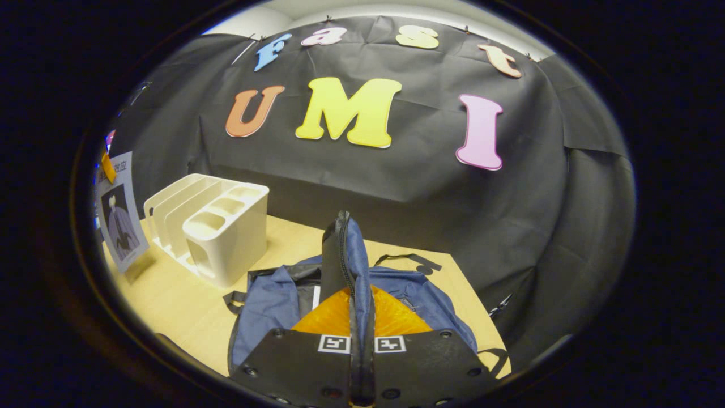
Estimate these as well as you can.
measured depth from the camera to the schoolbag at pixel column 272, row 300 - 26.5 cm
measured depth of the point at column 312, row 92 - 54.0 cm
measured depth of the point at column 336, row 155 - 58.6 cm
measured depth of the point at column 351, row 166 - 58.2 cm
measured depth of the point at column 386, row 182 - 56.7 cm
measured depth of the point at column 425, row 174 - 52.7 cm
